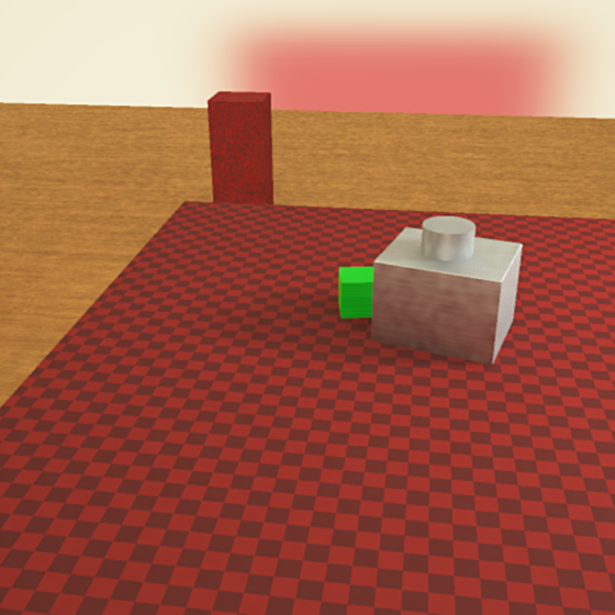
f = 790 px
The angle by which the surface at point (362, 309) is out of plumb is 0 deg.
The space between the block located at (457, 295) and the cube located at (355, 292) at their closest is 0.6 cm.
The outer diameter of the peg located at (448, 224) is 3.4 cm.
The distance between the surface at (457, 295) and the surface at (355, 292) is 8.6 cm.
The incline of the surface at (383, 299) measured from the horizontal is 90 deg.
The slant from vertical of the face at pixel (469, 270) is 89 deg.
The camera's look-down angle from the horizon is 26 deg.
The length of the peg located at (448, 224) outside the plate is 1.8 cm.
